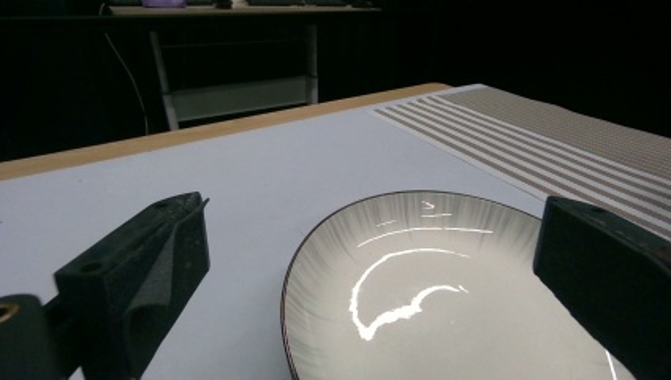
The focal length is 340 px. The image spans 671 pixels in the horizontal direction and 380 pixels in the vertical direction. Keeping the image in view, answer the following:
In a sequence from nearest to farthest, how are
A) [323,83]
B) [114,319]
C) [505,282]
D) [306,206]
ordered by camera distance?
[114,319] < [505,282] < [306,206] < [323,83]

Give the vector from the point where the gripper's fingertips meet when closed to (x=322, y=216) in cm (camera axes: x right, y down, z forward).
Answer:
(-2.2, 1.5, 18.4)

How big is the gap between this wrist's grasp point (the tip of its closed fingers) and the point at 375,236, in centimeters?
12.3

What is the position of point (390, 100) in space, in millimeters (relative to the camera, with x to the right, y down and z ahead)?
(95, -157, 601)

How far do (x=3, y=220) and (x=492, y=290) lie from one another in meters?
0.376

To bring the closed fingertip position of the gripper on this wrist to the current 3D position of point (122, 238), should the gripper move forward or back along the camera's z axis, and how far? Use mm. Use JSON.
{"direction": "back", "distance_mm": 47}

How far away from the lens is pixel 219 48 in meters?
1.591

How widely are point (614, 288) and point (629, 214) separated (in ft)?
1.046

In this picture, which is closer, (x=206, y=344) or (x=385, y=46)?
(x=206, y=344)

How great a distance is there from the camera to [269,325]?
0.672ft

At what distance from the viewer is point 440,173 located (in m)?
0.367

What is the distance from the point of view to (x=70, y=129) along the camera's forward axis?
4.619 ft

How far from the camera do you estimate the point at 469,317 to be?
0.204 meters

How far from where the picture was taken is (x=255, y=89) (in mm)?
1740

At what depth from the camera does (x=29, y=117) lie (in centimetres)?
134.5

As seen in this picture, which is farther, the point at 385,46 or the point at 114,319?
the point at 385,46

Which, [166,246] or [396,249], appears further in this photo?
[396,249]

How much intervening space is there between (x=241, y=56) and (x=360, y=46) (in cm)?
65.4

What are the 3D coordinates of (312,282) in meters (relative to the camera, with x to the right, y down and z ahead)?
(-0.013, 0.051, 0.189)

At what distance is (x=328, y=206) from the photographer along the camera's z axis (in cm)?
31.0

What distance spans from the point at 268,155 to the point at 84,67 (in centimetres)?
139.8

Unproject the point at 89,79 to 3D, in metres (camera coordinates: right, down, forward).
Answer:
(-0.992, -0.445, 1.371)

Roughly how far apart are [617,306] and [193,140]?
45.5 cm

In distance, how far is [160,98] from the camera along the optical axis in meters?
1.537

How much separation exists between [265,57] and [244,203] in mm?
1592

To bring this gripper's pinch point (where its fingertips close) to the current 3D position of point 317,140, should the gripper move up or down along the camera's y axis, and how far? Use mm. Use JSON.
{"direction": "up", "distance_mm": 70}

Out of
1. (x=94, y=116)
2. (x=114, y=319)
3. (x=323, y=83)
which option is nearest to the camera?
(x=114, y=319)
